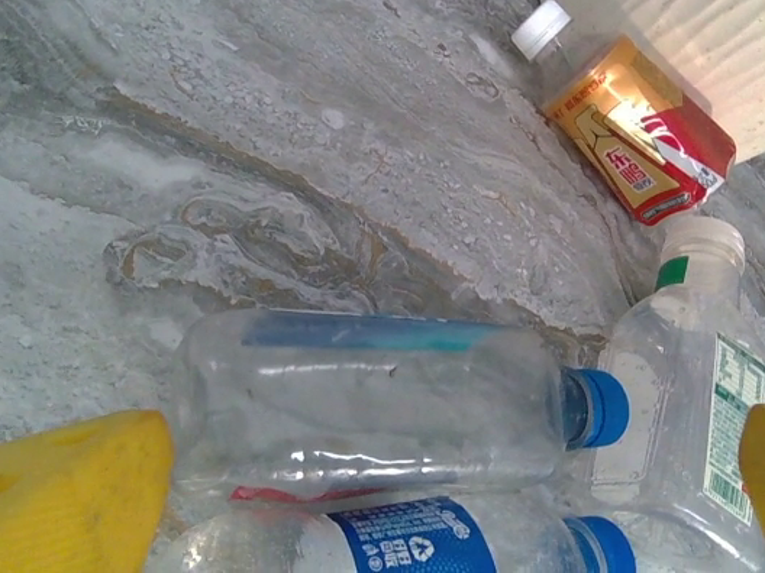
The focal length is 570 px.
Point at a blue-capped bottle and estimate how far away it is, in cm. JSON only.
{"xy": [300, 407], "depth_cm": 15.2}
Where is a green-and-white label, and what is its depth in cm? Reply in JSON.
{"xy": [742, 376], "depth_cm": 23.3}
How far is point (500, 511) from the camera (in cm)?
17.7
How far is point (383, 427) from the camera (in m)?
0.161
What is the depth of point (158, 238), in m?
0.199
